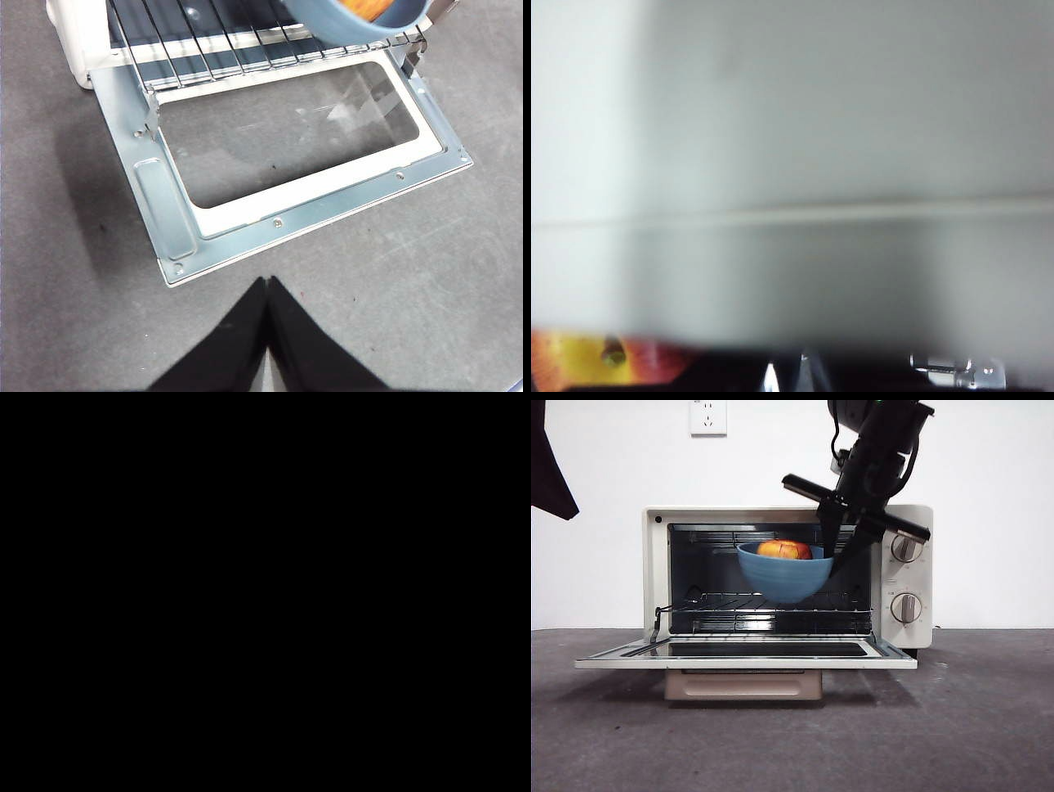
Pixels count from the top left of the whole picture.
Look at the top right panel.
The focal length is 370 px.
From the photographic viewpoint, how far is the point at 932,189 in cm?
17.8

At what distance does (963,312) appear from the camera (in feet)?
0.564

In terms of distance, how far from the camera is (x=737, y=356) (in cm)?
7.5

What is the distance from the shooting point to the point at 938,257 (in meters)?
0.177

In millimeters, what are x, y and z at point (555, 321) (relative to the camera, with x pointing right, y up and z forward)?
(-123, -65, 195)

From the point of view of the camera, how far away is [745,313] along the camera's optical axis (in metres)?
0.252

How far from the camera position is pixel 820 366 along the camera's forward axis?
0.092 m

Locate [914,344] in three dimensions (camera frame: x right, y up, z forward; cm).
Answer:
(5.6, -6.9, 17.1)

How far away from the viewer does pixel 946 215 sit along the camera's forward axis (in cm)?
17.4

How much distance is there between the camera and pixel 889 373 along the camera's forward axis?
0.068 m

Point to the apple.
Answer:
(588, 359)

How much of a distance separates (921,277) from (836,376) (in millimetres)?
121

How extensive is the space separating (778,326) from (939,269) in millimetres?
116

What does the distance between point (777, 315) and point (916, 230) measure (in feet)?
0.360
